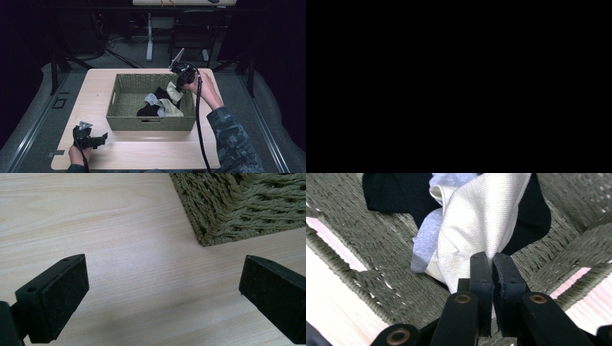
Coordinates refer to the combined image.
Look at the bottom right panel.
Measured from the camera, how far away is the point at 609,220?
8.47 inches

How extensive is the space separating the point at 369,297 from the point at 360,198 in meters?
0.171

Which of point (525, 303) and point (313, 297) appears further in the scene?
point (313, 297)

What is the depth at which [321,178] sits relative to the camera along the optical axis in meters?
0.287

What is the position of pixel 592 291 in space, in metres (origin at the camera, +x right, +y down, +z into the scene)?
(0.192, 0.046, 0.267)

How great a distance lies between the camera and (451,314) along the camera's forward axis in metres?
0.065

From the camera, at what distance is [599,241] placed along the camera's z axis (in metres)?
0.195

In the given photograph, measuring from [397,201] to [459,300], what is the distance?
0.747ft

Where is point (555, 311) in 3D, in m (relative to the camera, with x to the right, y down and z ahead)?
(0.033, 0.017, 0.063)

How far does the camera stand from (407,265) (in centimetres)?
28.7

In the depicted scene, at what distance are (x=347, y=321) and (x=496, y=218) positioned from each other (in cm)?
30.4

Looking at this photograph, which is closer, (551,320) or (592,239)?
(551,320)

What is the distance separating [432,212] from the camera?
0.841 ft

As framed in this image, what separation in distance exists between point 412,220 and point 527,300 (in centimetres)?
23.8

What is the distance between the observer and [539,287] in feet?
0.738

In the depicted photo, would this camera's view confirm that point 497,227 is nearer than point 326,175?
Yes

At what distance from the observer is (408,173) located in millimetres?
256
